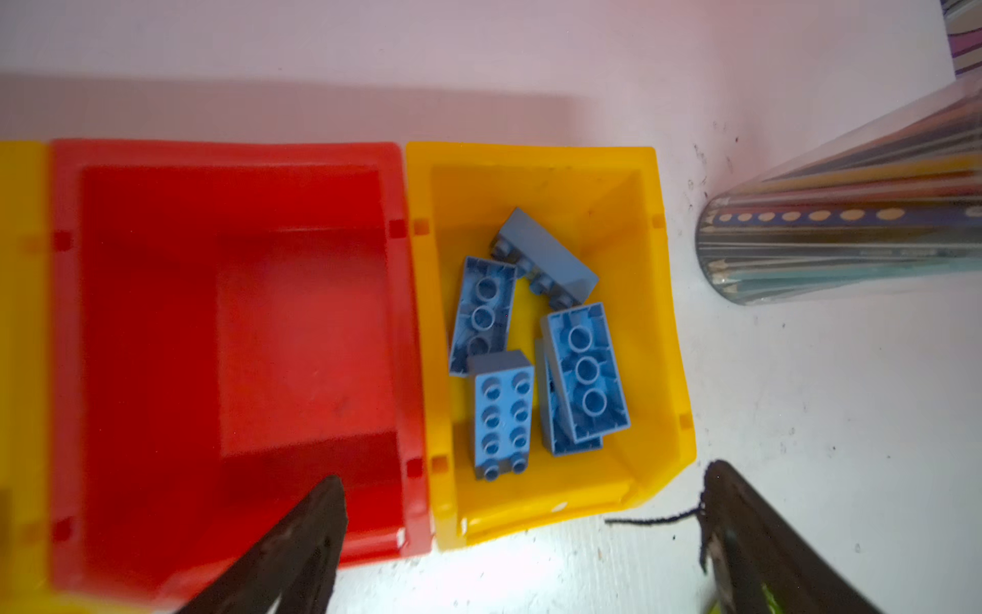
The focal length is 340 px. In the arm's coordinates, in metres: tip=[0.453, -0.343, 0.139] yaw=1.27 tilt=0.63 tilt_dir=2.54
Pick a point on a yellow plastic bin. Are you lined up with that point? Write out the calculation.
Yellow plastic bin: at (659, 329)
Spot straight below the gripper: (449, 417)
Error right in the image ~ 0.091 m
Error up in the image ~ 0.046 m
Image right, in the arm's axes = (cos(yaw), sin(yaw)) = (cos(1.27), sin(1.27)) = (0.296, 0.955)
Image up, in the arm's axes = (-sin(yaw), cos(yaw)) = (-0.955, 0.296)
Move = error right * image right + error up * image up = 0.091 * (0.296, 0.955) + 0.046 * (-0.955, 0.296) = (-0.017, 0.101) m
Target = tip + move = (0.453, -0.343) + (-0.017, 0.101) = (0.436, -0.242) m
Length of the move = sqrt((-0.017)**2 + 0.101**2) = 0.102 m
Lined up (within 0.02 m)? 0.102 >= 0.02, so no
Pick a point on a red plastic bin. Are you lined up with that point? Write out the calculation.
Red plastic bin: at (228, 154)
Spot straight below the gripper: (449, 417)
Error right in the image ~ -0.093 m
Error up in the image ~ 0.106 m
Image right, in the arm's axes = (cos(yaw), sin(yaw)) = (cos(1.27), sin(1.27)) = (0.296, 0.955)
Image up, in the arm's axes = (-sin(yaw), cos(yaw)) = (-0.955, 0.296)
Move = error right * image right + error up * image up = -0.093 * (0.296, 0.955) + 0.106 * (-0.955, 0.296) = (-0.129, -0.057) m
Target = tip + move = (0.453, -0.343) + (-0.129, -0.057) = (0.324, -0.400) m
Length of the move = sqrt((-0.129)**2 + (-0.057)**2) = 0.141 m
Lined up (within 0.02 m)? 0.141 >= 0.02, so no
